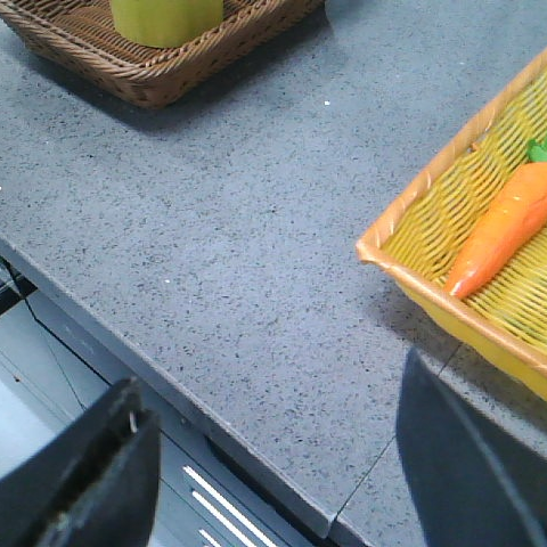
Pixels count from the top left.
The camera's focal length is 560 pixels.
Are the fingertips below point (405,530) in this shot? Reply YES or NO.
NO.

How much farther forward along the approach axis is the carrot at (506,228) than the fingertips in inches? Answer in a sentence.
Only counting the approach direction, the carrot at (506,228) is forward of the fingertip plane by 10.2 inches.

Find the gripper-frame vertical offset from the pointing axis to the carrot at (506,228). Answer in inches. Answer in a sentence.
The TCP, moving up or down in the gripper frame to center on the carrot at (506,228), needs to go 1.6 inches down.

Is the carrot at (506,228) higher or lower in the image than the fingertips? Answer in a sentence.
The carrot at (506,228) is higher in the image.

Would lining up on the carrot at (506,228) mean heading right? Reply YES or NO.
YES.

